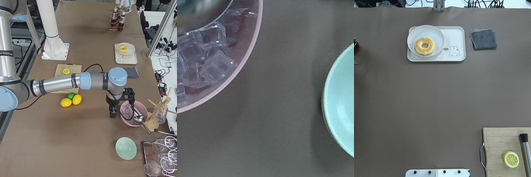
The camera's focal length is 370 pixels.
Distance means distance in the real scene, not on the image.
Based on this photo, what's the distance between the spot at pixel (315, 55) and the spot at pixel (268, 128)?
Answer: 97 millimetres
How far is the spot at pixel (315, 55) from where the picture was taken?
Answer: 432 millimetres
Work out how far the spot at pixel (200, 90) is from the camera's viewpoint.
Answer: 353 millimetres
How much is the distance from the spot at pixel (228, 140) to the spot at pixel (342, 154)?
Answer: 126 millimetres
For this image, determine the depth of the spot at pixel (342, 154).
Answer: 422 millimetres
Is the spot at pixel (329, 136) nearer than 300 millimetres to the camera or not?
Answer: Nope
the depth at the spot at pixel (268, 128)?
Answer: 413 millimetres
